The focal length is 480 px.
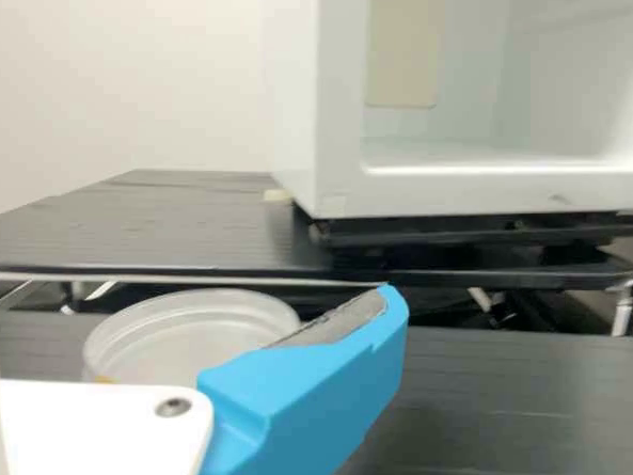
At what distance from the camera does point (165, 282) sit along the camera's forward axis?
383 mm

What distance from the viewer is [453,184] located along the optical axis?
0.37 m

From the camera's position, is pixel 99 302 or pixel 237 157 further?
pixel 237 157

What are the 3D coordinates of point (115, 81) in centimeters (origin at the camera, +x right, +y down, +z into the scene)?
(-33.7, -26.2, 81.9)

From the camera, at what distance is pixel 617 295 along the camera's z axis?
1.212 ft

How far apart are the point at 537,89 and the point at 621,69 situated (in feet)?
0.40

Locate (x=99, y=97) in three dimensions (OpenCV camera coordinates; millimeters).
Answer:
(-366, -237, 827)

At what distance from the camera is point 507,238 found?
0.39 m

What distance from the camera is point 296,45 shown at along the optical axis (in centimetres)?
38.1

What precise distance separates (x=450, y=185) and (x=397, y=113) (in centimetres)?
26.6

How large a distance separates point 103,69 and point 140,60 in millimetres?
65

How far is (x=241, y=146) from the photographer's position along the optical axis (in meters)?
0.85

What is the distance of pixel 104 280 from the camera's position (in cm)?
38.6

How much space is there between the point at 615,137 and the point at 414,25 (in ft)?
0.85

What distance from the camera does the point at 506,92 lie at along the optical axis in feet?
1.98

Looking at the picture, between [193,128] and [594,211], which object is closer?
[594,211]

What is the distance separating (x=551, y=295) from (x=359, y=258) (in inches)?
6.06

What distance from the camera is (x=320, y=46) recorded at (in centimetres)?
32.9

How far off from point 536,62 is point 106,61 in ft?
2.17

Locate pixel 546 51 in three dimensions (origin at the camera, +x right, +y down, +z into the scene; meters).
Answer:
(0.254, -0.206, 0.532)

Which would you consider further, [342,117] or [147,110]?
[147,110]
